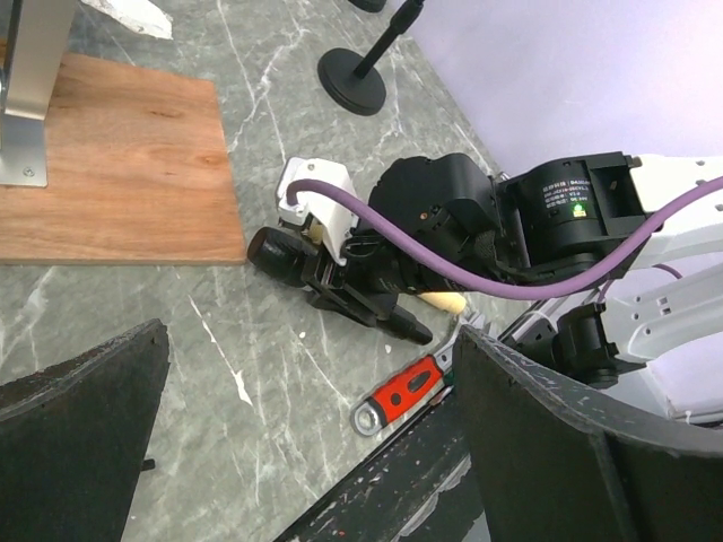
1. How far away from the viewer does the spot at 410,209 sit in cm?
30.2cm
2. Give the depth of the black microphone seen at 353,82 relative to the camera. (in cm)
68.5cm
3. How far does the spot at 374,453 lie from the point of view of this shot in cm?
49.2cm
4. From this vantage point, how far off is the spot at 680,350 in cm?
79.7cm
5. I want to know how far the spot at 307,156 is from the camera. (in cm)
59.5cm
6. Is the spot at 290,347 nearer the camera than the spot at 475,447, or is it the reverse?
The spot at 475,447
